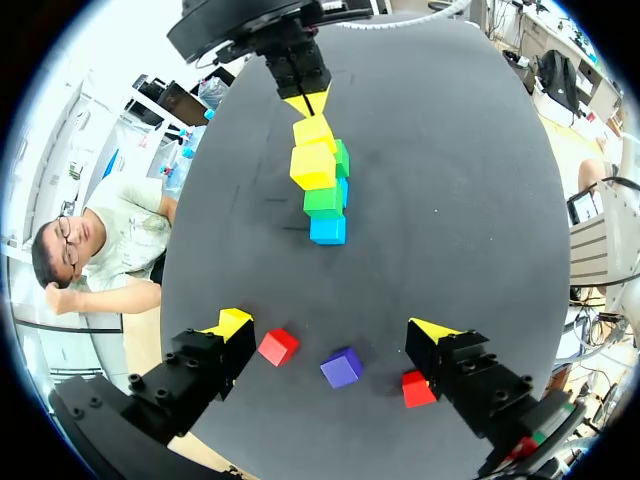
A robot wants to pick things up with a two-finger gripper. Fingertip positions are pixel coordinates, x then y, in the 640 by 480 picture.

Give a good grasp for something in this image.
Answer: [[287, 176], [358, 166]]

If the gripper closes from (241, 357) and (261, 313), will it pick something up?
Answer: No

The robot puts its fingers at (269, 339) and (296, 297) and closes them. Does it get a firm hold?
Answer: No

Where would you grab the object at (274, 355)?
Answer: [[262, 330], [305, 362]]

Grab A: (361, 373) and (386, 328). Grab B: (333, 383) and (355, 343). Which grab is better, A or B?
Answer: B

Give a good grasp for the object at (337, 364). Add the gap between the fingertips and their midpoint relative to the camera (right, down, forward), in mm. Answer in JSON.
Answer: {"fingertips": [[317, 379], [374, 347]], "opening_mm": 76, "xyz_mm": [16, 128, 197]}

